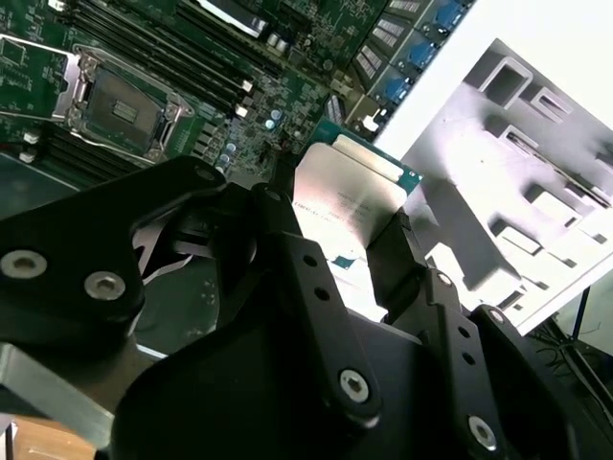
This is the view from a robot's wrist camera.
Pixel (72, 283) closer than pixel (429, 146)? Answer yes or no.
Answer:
yes
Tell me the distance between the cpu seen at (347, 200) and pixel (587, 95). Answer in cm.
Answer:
30.9
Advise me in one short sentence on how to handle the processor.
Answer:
Hold it by its edges and avoid touching the contacts on its underside.
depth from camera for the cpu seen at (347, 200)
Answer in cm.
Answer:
14.6
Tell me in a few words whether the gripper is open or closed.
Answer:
Closed around a processor.
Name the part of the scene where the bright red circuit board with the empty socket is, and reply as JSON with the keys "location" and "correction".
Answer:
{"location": "upper left", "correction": "The circuit board with the empty socket is green, not red."}
